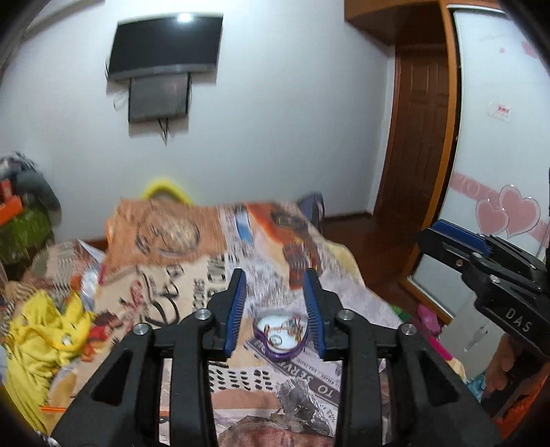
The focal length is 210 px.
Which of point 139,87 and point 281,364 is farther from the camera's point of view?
point 139,87

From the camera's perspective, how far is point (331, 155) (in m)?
1.768

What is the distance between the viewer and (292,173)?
1688mm

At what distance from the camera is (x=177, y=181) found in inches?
52.36

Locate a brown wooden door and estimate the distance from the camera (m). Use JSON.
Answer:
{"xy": [422, 138], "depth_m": 1.473}

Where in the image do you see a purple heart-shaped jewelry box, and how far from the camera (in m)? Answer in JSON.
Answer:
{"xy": [280, 335], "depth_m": 0.329}

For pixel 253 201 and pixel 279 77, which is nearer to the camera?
pixel 279 77

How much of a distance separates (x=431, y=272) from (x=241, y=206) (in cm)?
121.8

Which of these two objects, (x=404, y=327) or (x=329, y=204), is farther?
(x=329, y=204)

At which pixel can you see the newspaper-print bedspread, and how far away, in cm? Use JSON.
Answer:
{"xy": [192, 282], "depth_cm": 42.0}

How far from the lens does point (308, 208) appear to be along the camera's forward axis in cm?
160.5

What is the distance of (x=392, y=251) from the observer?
172.9 centimetres

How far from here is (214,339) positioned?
2.75 inches

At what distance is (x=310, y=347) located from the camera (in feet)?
1.063

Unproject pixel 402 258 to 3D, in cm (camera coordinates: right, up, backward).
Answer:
(113.9, -32.8, -162.8)

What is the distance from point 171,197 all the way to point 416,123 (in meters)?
2.177

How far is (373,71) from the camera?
1525mm

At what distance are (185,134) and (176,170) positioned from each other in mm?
252

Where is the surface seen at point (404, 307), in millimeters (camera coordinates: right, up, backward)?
(832, -554, -1098)

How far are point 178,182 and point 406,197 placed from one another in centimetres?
200.0
